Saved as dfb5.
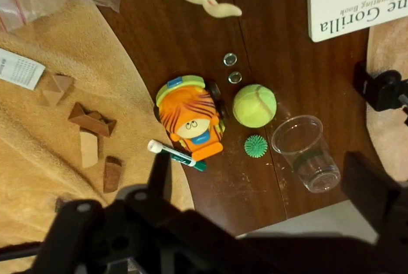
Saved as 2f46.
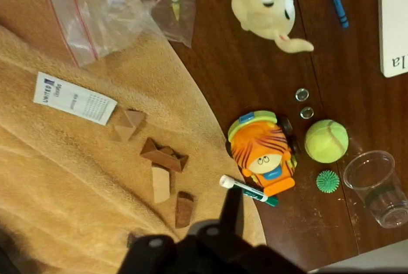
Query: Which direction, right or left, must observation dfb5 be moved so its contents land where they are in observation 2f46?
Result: right
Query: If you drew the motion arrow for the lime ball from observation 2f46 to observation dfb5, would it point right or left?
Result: left
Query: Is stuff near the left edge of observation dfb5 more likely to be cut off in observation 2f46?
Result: no
